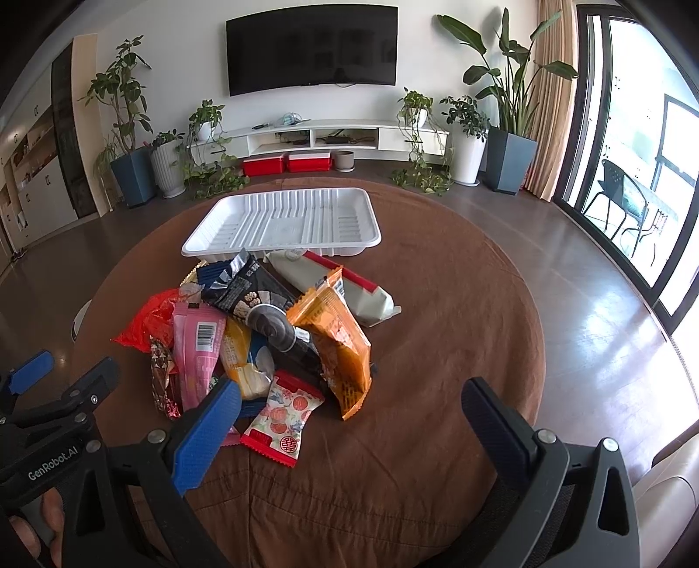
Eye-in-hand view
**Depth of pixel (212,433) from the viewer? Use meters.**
0.075 meters

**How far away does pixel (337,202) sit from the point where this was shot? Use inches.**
18.4 inches

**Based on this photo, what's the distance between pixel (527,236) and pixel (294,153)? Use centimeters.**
189.7 centimeters

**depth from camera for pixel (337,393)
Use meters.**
0.187 meters

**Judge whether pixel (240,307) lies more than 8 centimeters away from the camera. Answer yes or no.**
Yes

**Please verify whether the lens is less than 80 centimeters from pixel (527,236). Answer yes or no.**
No

